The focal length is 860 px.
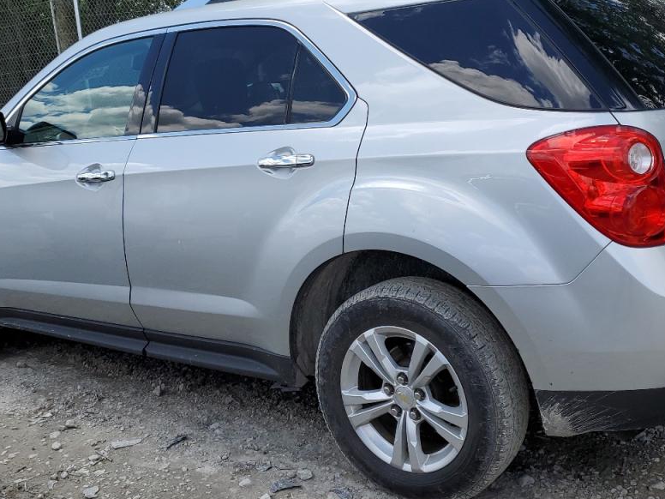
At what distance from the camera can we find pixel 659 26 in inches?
120

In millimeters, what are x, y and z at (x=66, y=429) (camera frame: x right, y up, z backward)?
(-1170, -792, -3861)

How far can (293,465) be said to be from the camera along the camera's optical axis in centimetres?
338

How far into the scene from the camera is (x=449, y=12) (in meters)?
2.92

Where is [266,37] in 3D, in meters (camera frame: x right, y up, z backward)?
(-0.26, 0.83, -3.37)

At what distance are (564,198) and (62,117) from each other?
8.29 ft

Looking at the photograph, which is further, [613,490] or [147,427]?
[147,427]

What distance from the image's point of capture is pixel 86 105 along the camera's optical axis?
398 centimetres

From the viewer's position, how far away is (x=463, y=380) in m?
2.75

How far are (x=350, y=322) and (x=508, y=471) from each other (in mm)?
847

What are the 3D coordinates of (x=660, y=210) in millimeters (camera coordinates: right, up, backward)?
(959, 114, -2507)

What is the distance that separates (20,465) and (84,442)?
28 cm

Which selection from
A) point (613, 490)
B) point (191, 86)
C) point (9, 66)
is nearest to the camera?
point (613, 490)

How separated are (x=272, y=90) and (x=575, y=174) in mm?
1276

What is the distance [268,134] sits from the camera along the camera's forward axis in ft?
10.6

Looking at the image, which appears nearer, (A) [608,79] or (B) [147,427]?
(A) [608,79]

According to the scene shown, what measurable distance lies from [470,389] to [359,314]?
18.1 inches

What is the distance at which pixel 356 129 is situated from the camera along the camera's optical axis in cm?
299

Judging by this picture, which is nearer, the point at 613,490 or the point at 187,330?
the point at 613,490

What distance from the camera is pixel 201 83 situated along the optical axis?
3.54 m

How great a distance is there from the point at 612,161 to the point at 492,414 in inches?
33.9

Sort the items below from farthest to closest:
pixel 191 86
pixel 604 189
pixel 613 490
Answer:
pixel 191 86
pixel 613 490
pixel 604 189

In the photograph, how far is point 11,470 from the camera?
11.4ft
